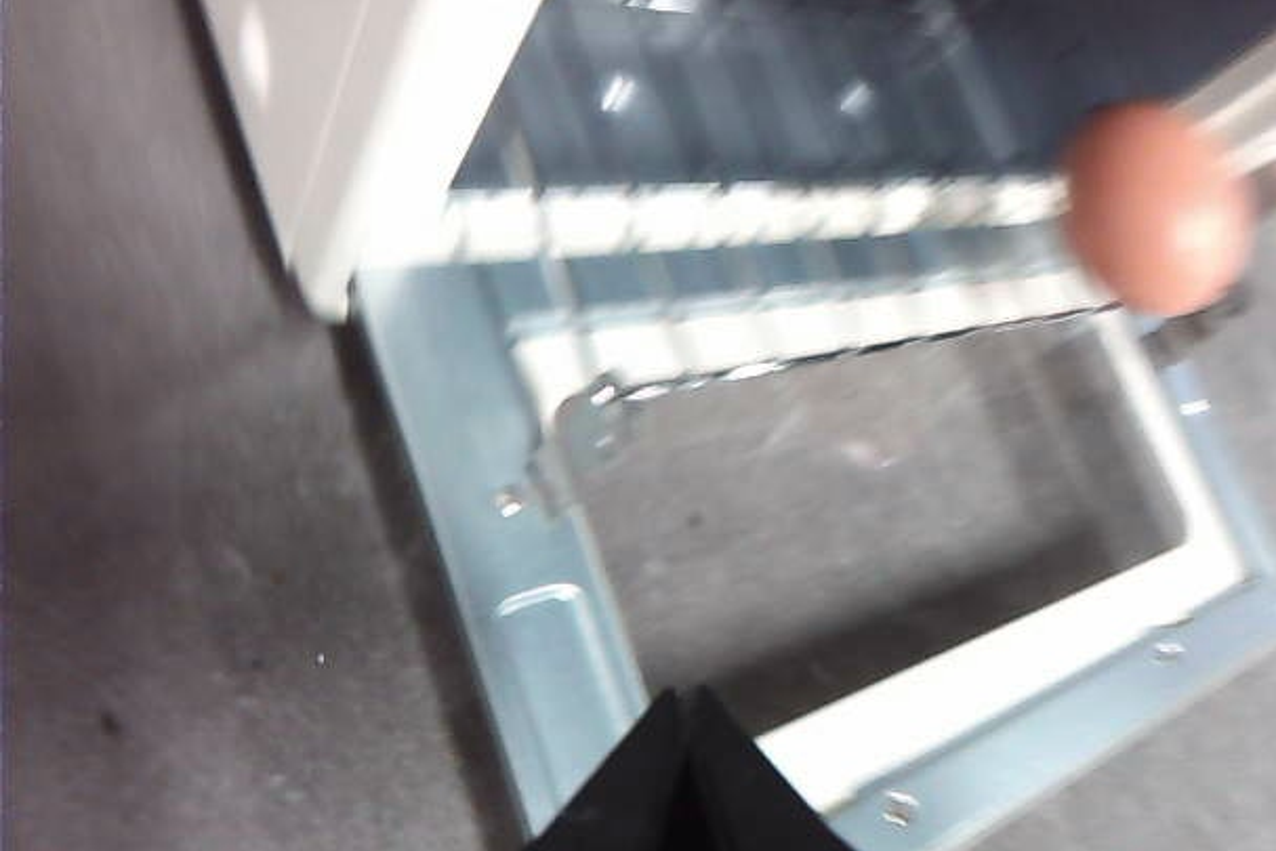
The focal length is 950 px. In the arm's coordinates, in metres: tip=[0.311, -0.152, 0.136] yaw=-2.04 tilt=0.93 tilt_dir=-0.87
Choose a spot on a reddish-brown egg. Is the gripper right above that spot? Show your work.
Reddish-brown egg: pixel (1161, 200)
Where the gripper would land: (457, 826)
Offset right in the image ≈ 0.161 m
Offset up in the image ≈ 0.169 m
Image right, in the arm's axes = (cos(yaw), sin(yaw)) = (cos(-2.04), sin(-2.04)) = (-0.452, -0.892)
Image up, in the arm's axes = (-sin(yaw), cos(yaw)) = (0.892, -0.452)
Move = offset right × image right + offset up × image up = 0.161 × (-0.452, -0.892) + 0.169 × (0.892, -0.452) = (0.078, -0.220) m
Goal = tip + move = (0.311, -0.152) + (0.078, -0.220) = (0.389, -0.372) m
Length of the move = √(0.078² + (-0.220)²) = 0.233 m
Lined up (within 0.02 m)? 0.233 ≥ 0.02, so no
